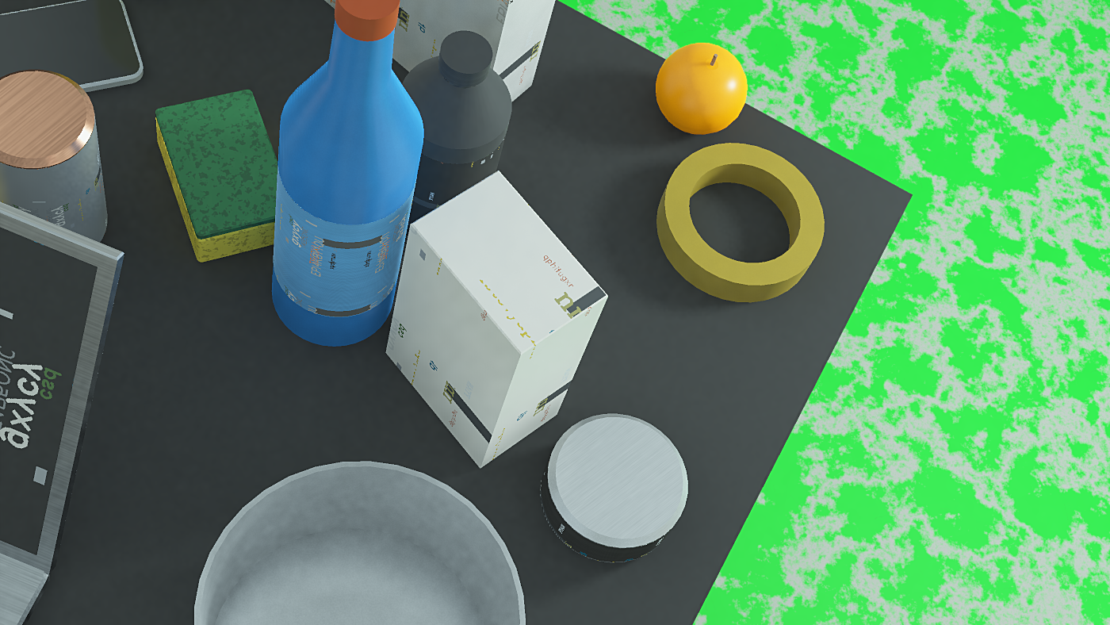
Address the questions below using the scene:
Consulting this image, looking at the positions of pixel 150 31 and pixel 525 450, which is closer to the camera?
pixel 525 450

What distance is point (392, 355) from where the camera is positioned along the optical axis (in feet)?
3.346

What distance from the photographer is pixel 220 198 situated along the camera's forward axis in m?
1.016

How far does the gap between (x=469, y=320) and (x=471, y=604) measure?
17.8 centimetres

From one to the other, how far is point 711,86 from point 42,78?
426 millimetres

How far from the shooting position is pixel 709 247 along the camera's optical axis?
107.5 centimetres

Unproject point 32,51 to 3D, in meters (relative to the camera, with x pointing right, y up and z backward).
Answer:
(-0.338, 0.169, -1.073)

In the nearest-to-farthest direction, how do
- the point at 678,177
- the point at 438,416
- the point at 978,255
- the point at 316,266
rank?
the point at 316,266
the point at 438,416
the point at 678,177
the point at 978,255

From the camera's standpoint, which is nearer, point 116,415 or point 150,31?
point 116,415

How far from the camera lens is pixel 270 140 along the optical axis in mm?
1082

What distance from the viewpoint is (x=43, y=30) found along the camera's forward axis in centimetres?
108.1

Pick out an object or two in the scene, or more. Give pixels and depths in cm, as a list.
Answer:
- can (614, 488): 97.4 cm
- box (491, 317): 86.9 cm

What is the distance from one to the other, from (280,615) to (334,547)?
5.0 centimetres

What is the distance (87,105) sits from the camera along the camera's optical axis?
0.931 m

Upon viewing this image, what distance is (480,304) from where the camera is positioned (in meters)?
0.872

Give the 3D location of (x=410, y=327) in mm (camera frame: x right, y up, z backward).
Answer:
(-85, -9, -970)

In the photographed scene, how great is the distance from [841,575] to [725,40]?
0.681 m

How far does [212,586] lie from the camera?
87.5cm
